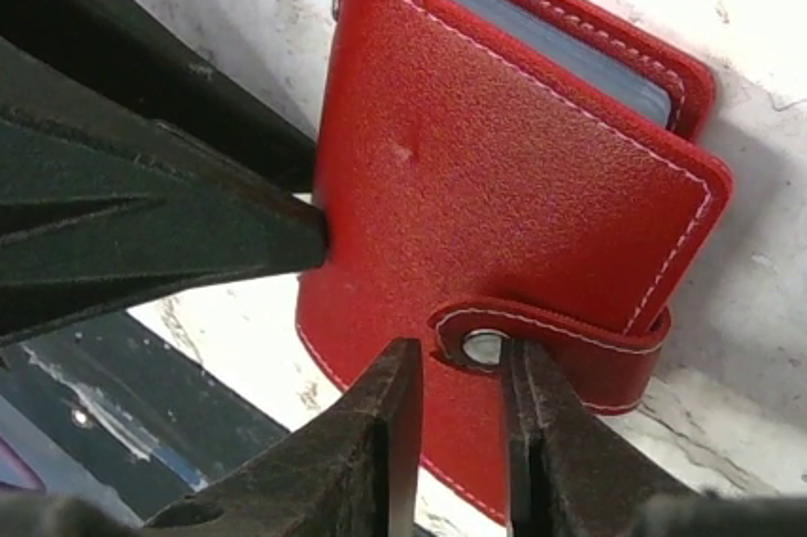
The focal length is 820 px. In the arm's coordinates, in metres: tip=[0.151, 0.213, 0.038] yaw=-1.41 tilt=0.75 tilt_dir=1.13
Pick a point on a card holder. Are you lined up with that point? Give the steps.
Card holder: pixel (520, 205)
Spot straight below the gripper: (479, 343)
Offset right in the picture ~ 0.007 m
Offset up in the picture ~ 0.028 m
Picture right, in the arm's axes = (cos(yaw), sin(yaw)) = (cos(-1.41), sin(-1.41)) = (0.160, -0.987)
Picture up, in the arm's axes = (-sin(yaw), cos(yaw)) = (0.987, 0.160)
Move = offset right * picture right + offset up * picture up = 0.007 * (0.160, -0.987) + 0.028 * (0.987, 0.160) = (0.029, -0.002) m
Target = tip + move = (0.151, 0.213) + (0.029, -0.002) = (0.180, 0.211) m
Length of the move = sqrt(0.029**2 + (-0.002)**2) = 0.029 m
Lined up (within 0.02 m)? 0.029 >= 0.02, so no
